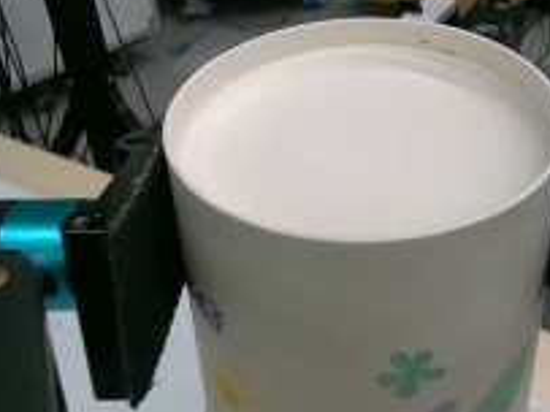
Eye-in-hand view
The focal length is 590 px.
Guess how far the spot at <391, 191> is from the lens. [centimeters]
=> 7.9 centimeters
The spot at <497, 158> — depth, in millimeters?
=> 82 millimeters
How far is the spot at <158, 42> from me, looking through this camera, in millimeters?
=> 2541 millimeters
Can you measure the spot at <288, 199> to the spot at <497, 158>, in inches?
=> 1.2 inches
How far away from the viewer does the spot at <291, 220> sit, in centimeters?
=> 7.7 centimeters
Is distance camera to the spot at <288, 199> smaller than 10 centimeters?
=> yes
